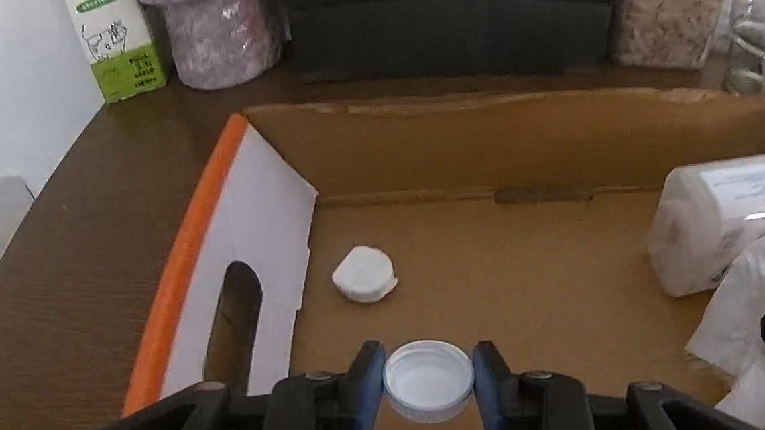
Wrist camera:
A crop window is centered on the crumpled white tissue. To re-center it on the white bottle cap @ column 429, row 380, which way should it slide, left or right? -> Left
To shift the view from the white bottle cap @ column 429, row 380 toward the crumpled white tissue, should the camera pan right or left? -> Right
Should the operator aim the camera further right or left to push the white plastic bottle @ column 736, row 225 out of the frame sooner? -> Left
